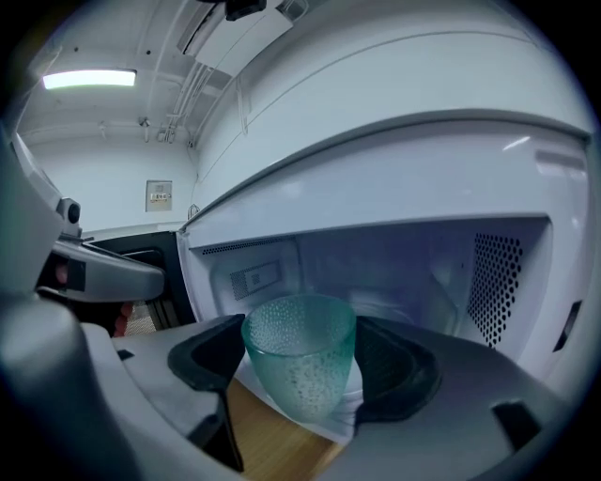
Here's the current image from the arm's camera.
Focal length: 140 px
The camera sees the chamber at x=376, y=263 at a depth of 11.4 in.
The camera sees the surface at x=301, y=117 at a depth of 29.7 in.
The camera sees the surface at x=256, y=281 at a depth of 11.3 in.
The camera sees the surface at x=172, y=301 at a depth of 5.7 in.
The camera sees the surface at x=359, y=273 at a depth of 12.4 in.
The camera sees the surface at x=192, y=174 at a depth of 83.7 in.
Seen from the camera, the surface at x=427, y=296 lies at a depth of 8.5 in.
